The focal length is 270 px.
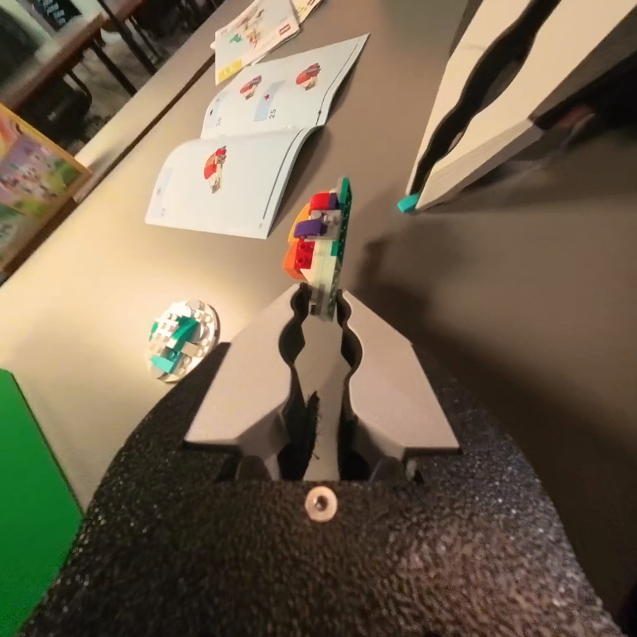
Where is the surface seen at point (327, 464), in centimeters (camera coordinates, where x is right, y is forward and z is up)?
(0.5, 13.2, -7.2)

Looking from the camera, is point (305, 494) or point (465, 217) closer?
point (305, 494)

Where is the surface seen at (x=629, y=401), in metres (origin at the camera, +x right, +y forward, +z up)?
(0.119, 0.102, -0.032)

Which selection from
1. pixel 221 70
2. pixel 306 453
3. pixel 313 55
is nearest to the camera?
pixel 306 453

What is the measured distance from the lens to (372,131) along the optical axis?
0.21 metres

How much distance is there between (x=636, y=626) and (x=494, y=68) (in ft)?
0.72

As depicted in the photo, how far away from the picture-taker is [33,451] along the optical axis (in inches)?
7.64

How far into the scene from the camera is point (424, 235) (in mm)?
162

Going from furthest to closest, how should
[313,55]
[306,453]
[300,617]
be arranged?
[313,55]
[306,453]
[300,617]

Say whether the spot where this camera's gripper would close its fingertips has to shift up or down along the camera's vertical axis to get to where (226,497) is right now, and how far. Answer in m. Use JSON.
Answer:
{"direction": "down", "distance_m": 0.049}

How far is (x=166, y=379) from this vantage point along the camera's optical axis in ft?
0.61

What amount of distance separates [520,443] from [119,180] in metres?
0.49

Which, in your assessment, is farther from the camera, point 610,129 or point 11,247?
point 11,247

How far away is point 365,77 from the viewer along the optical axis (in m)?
0.24

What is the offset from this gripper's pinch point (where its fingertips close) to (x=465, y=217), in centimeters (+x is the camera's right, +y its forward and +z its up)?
(8.6, 0.4, 4.4)

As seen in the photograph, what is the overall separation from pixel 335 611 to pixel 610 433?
0.408ft

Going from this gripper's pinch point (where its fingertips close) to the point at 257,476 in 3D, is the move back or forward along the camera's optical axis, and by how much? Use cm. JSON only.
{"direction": "back", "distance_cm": 9.5}

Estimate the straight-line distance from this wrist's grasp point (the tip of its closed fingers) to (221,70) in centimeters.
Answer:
42.0

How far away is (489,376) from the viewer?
0.12m

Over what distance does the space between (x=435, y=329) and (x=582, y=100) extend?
0.10 m

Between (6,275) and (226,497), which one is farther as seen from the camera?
(6,275)

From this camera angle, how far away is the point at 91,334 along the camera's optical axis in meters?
0.25

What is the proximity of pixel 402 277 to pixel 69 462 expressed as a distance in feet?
0.88

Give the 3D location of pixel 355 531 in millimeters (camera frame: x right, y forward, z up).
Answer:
(6, 46, -37)

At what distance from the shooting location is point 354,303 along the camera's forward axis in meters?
0.12

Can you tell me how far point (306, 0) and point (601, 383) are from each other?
525mm

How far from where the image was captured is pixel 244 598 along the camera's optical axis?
3.9cm
